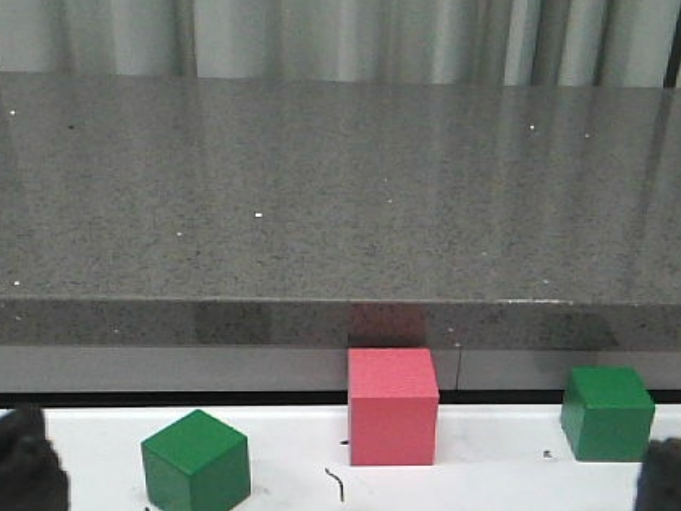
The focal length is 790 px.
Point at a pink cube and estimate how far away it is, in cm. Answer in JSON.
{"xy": [392, 382], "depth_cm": 54.1}
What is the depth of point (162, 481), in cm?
49.6
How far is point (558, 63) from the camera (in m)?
1.147
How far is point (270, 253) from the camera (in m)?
0.633
